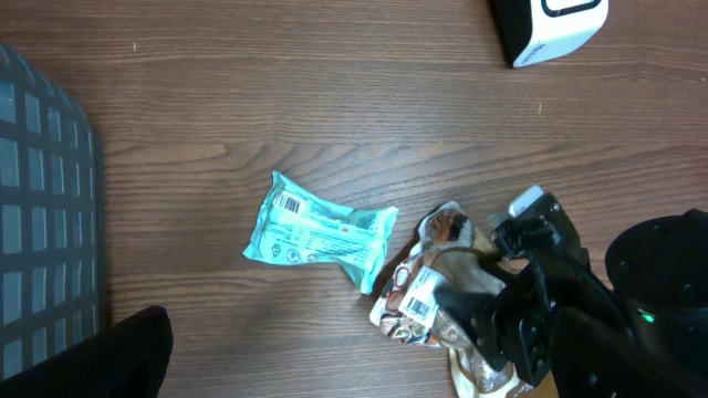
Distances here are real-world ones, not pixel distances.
Distance, point (383, 173) to point (506, 223)? -> 5.9 in
Looking at this photo, what's the depth of point (495, 367)? -> 11.0 in
How much further from the camera does point (378, 72) appear to be than point (506, 223)? -> 4.9 in
